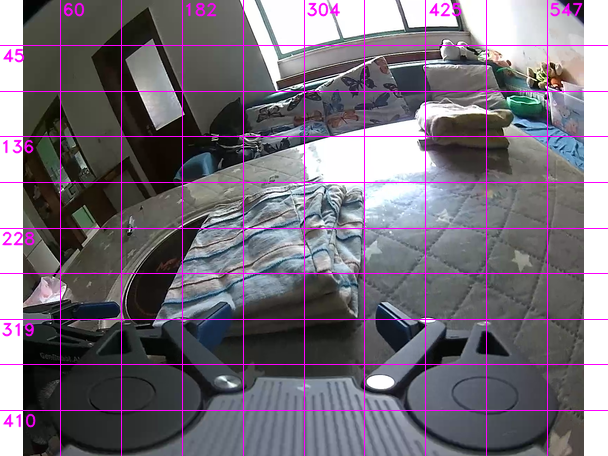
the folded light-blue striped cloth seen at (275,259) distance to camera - 21.6 centimetres
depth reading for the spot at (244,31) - 149.6 centimetres
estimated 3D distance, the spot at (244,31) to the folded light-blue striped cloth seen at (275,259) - 213.9 centimetres
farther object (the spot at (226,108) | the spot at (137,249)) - the spot at (226,108)
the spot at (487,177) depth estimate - 26.1 centimetres
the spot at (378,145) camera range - 42.6 centimetres
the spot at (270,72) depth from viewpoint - 174.8 centimetres
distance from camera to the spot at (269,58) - 182.6 centimetres
